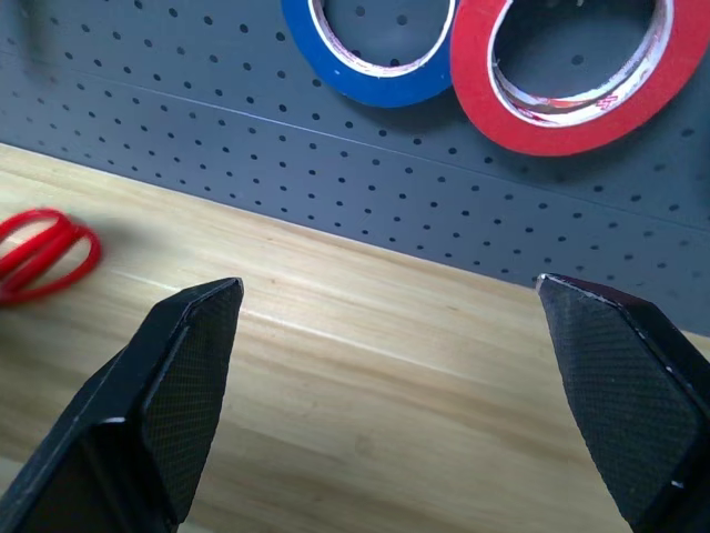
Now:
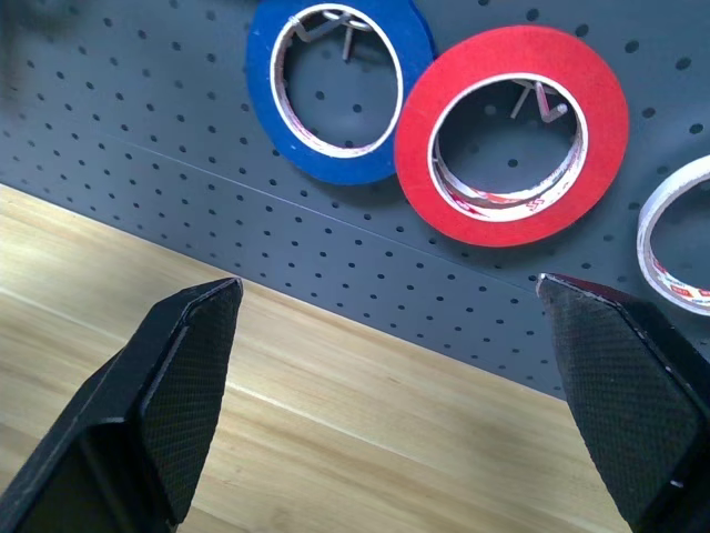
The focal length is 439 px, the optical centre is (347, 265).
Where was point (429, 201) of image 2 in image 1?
[489, 112]
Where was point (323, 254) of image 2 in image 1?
[371, 188]
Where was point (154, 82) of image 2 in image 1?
[182, 22]
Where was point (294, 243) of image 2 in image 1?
[341, 180]
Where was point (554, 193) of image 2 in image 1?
[629, 86]
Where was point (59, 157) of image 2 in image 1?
[94, 118]
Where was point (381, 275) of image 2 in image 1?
[433, 204]
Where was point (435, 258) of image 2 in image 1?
[491, 178]
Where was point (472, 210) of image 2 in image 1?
[535, 117]
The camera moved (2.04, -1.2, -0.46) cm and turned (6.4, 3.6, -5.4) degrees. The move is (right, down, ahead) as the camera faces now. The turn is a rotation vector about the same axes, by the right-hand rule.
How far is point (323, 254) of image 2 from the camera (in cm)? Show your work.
In image 1: (371, 188)
Lens distortion: small
Without the rotation = (371, 188) rotated by (-6.4, -3.6, 5.4) degrees = (348, 239)
Parallax in x = 348 − 323 = 25 px
Pixels from centre = 348 − 347 = 1 px
Depth = (focal length × move right − pixels from centre × move ahead) ÷ parallax = (439 × 2.04 − 1 × (-0.46)) ÷ 25 = (895.56 − (-0.46)) ÷ 25 = 896.02 ÷ 25 = 35.8 cm
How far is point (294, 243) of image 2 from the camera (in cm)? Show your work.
In image 1: (341, 180)
Lens distortion: small
Without the rotation = (341, 180) rotated by (-6.4, -3.6, 5.4) degrees = (319, 228)
Parallax in x = 319 − 294 = 25 px
Pixels from centre = 319 − 347 = -28 px
Depth = (focal length × move right − pixels from centre × move ahead) ÷ parallax = (439 × 2.04 − (-28) × (-0.46)) ÷ 25 = (895.56 − 12.88) ÷ 25 = 882.68 ÷ 25 = 35.3 cm
